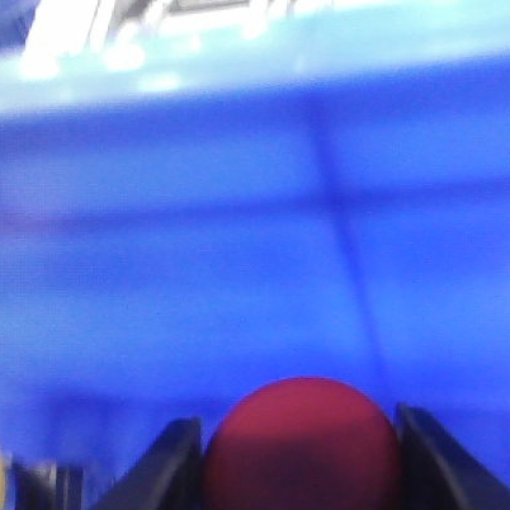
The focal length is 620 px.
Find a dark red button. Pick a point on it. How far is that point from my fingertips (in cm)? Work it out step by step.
Where the fingertips would meet: at (302, 461), depth: about 11.7 cm
Dark red button: at (302, 476), depth: about 10.0 cm
Ahead = object depth - fingertip depth = 10.0 - 11.7 = -1.7 cm
Right of the fingertips: about 0.0 cm
Down from the fingertips: about -0.2 cm
Distance = sqrt(ahead^2 + right^2 + down^2) = sqrt((-1.7)^2 + 0.0^2 + (-0.2)^2) = 1.7 cm
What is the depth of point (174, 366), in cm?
20.8
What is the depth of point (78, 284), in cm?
16.0
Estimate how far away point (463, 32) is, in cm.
9.4
